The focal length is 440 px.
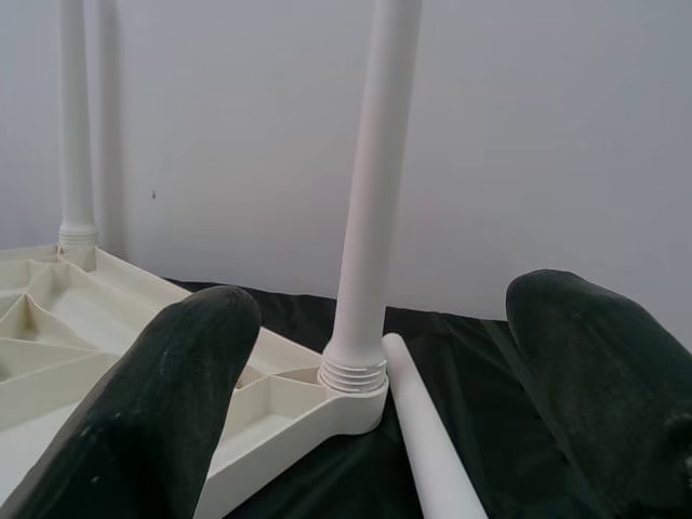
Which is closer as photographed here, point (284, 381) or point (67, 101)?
point (284, 381)

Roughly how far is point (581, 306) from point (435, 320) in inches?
19.23

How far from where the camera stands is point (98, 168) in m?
0.613

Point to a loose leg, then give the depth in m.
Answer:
(427, 442), 0.276 m

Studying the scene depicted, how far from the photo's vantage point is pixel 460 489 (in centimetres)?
23.7

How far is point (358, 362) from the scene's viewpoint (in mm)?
330

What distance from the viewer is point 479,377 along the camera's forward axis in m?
0.428

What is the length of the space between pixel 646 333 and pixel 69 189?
2.204 feet

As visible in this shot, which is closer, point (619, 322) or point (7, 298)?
point (619, 322)

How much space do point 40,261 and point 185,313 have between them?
57.4cm

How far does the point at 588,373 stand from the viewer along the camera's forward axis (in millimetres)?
71

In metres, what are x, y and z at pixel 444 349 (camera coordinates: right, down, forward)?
(0.110, 0.106, 0.487)

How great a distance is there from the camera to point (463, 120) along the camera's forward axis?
51.4 cm

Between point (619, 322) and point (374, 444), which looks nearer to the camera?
point (619, 322)

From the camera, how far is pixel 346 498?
0.817 feet

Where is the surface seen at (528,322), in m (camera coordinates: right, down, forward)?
(0.039, 0.015, 0.094)

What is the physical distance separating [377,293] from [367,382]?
6.7cm

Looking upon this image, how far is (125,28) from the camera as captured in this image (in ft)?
1.896
